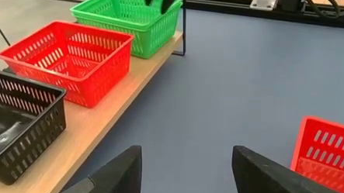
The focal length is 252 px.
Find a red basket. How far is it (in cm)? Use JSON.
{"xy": [68, 58], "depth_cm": 41.5}
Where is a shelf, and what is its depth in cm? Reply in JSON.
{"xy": [99, 128], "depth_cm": 30.2}
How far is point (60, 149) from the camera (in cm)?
28.2
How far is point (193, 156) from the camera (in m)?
0.322
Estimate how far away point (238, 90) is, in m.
0.407
